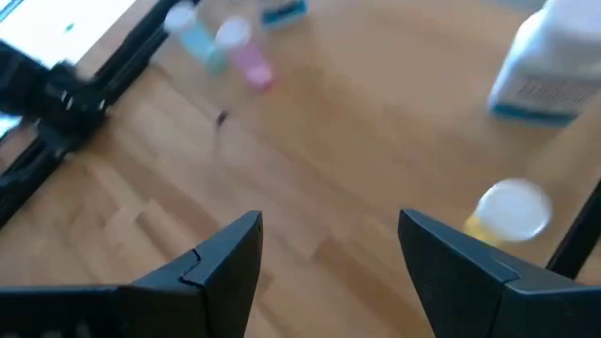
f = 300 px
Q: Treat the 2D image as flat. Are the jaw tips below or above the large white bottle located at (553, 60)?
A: below
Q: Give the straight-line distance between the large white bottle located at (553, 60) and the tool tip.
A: around 6 inches
